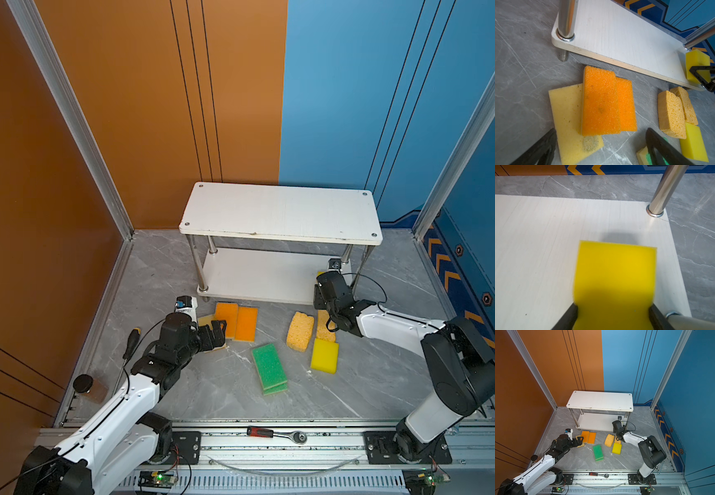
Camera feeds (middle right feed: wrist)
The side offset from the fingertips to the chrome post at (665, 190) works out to 72 mm to the right.
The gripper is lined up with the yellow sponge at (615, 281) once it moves 1 mm to the right and 25 mm up.
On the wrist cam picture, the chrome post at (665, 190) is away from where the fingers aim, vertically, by 89 mm up.
